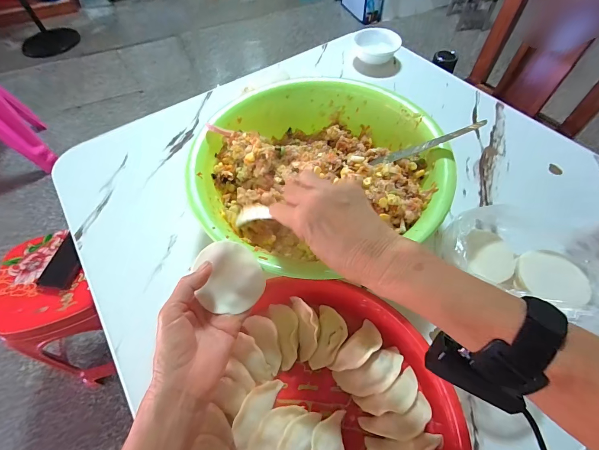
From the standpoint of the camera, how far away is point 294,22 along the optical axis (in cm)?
193.0

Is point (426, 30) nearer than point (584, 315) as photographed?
No

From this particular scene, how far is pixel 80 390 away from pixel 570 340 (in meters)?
1.222

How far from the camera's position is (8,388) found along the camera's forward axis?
0.928 metres

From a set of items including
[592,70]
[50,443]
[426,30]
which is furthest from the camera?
[426,30]

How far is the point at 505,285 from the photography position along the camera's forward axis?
37.8 cm

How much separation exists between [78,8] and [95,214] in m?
2.384

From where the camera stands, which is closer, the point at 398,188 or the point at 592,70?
the point at 398,188

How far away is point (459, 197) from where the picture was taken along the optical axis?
48.0 centimetres

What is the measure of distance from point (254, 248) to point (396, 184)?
0.643 feet

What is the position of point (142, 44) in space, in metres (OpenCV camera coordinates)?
(-0.901, -1.030, 1.734)

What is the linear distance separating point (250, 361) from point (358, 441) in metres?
0.139

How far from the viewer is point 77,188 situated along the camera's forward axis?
502 millimetres

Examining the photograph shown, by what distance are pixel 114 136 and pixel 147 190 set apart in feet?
0.488

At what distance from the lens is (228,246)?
0.315 m

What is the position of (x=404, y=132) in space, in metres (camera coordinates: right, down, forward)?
(0.157, -0.139, 0.453)

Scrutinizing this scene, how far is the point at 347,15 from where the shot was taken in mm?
1937

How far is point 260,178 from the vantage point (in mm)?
406

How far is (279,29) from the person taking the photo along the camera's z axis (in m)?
1.915

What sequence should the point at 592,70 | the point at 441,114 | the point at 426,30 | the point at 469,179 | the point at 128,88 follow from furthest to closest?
the point at 426,30, the point at 128,88, the point at 592,70, the point at 441,114, the point at 469,179

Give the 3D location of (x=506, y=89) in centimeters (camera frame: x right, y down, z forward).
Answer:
(66.4, -43.3, 97.2)

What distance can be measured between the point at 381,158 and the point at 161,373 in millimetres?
386

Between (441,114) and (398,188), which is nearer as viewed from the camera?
(398,188)
